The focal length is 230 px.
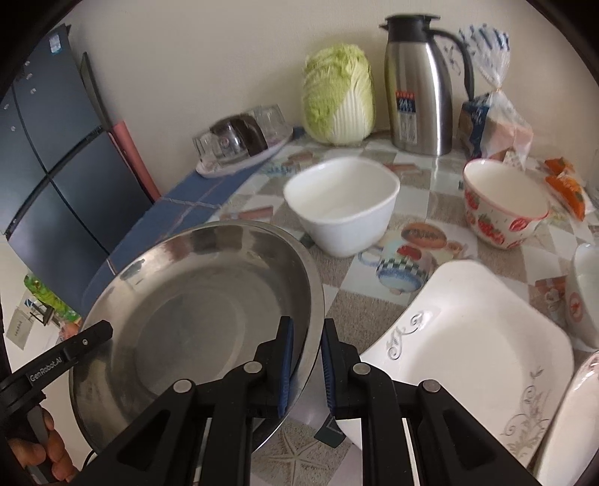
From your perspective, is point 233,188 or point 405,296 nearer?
point 405,296

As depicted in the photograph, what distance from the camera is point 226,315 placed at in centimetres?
17.7

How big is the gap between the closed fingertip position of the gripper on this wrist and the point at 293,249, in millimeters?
54

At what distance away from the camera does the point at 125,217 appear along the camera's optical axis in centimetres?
107.1

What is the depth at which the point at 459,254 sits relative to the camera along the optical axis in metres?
0.204

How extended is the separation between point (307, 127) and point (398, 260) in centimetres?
33.3

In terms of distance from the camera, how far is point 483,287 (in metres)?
0.150

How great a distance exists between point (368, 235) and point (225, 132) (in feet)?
1.379

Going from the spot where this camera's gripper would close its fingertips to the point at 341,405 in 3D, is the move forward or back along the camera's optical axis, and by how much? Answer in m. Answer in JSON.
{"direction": "back", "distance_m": 0.064}

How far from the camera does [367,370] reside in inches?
2.97

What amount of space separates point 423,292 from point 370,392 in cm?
12.4

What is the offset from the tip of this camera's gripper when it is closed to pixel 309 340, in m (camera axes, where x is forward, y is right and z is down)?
(-0.018, 0.002, 0.002)

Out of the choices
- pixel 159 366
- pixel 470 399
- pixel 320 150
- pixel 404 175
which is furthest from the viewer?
pixel 320 150

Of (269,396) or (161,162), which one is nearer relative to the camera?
(269,396)

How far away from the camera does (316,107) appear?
34.6 centimetres

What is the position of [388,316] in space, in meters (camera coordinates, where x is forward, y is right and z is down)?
(0.187, 0.074, 0.046)

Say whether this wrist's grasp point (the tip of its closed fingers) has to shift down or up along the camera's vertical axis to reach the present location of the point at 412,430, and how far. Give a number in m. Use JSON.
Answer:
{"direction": "down", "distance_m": 0.022}

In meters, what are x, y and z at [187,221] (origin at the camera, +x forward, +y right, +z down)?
(0.384, -0.215, -0.077)

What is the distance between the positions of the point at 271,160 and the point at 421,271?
38.6 centimetres

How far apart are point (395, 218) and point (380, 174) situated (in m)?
0.061

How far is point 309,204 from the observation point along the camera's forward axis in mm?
268

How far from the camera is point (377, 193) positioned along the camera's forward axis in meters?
0.236

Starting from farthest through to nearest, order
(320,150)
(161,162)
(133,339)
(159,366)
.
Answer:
(161,162), (320,150), (133,339), (159,366)

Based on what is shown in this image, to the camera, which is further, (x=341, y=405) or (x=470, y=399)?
(x=470, y=399)

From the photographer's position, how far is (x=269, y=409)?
0.213ft

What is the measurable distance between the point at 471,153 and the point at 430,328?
358 mm

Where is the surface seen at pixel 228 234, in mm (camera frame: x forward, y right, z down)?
(203, -69, -27)
